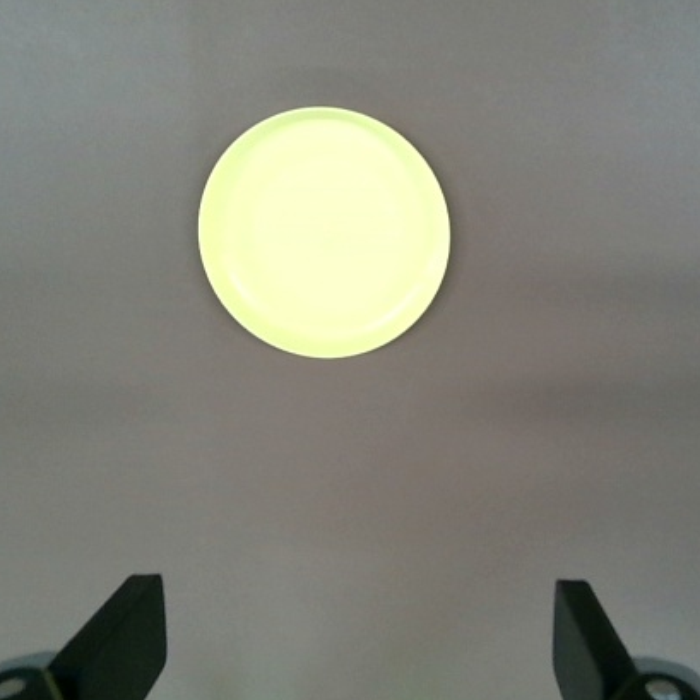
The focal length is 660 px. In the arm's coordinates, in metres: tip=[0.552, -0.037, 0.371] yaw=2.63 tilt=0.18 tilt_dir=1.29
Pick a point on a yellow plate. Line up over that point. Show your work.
Yellow plate: pixel (324, 211)
Where the gripper would land: (370, 294)
Offset right in the image ≈ -0.034 m
Offset up in the image ≈ 0.064 m
Image right, in the arm's axes = (cos(yaw), sin(yaw)) = (cos(2.63), sin(2.63)) = (-0.872, 0.490)
Image up, in the arm's axes = (-sin(yaw), cos(yaw)) = (-0.490, -0.872)
Move = offset right × image right + offset up × image up = -0.034 × (-0.872, 0.490) + 0.064 × (-0.490, -0.872) = (-0.002, -0.072) m
Goal = tip + move = (0.552, -0.037) + (-0.002, -0.072) = (0.550, -0.109) m
Distance to move = √((-0.002)² + (-0.072)²) = 0.072 m
Lined up already (within 0.02 m)? 0.072 ≥ 0.02, so no
